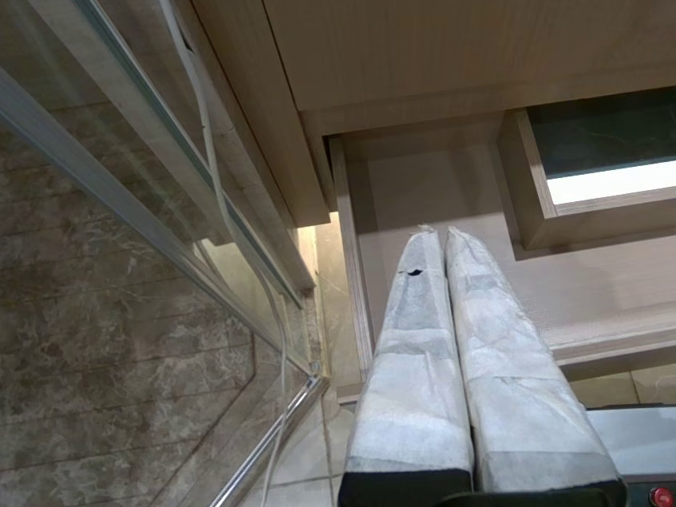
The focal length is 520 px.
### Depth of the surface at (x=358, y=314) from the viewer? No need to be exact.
61 cm

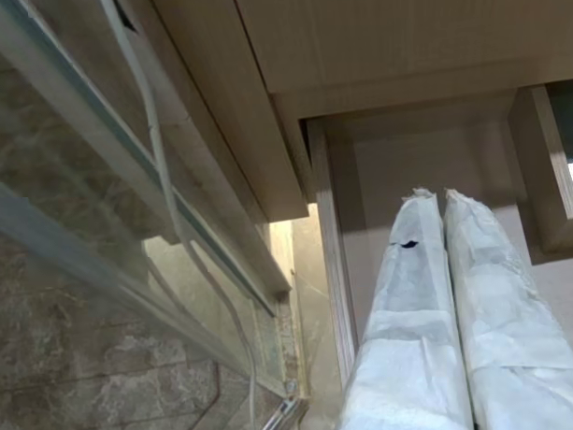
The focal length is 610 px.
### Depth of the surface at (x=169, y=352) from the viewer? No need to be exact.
92 cm

